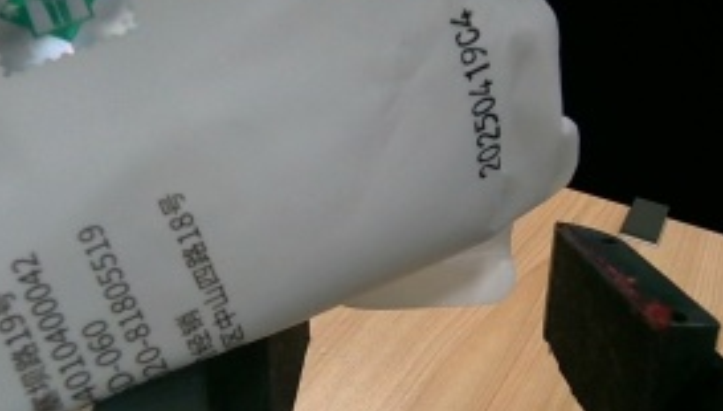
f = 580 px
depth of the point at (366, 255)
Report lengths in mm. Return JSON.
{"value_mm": 57}
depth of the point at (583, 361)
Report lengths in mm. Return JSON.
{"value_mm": 82}
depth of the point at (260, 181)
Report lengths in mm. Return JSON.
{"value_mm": 54}
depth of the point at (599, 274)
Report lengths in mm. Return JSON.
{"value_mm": 77}
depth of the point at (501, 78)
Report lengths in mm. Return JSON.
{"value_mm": 61}
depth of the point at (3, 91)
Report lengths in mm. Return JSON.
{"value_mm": 52}
